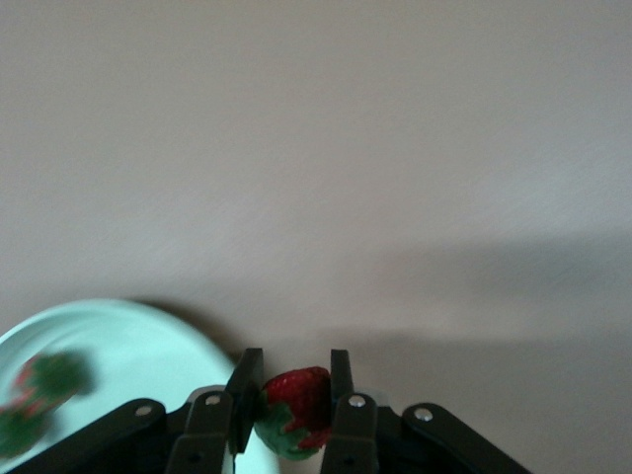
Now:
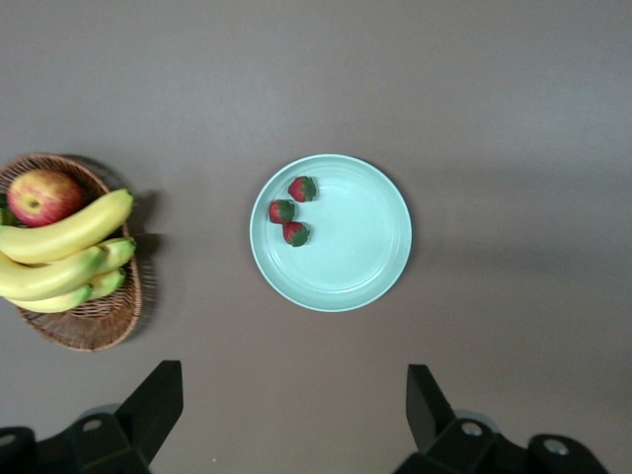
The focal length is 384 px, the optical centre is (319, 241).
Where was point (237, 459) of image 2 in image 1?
out of view
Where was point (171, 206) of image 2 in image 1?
out of view
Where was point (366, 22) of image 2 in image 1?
[154, 59]
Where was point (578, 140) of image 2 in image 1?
[603, 217]
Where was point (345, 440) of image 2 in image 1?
out of view
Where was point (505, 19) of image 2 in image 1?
[396, 18]
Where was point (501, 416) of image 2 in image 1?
out of view
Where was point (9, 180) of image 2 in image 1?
out of view
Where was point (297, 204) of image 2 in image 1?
[55, 408]
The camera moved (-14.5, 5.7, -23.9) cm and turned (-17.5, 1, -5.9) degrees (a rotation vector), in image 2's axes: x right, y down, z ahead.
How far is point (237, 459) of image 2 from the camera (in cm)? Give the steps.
Match in image 1: out of view, so can't triangulate
Estimated depth ≈ 60.7 cm
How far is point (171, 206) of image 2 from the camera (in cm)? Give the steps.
Match in image 1: out of view, so can't triangulate
Estimated depth ≈ 51.1 cm
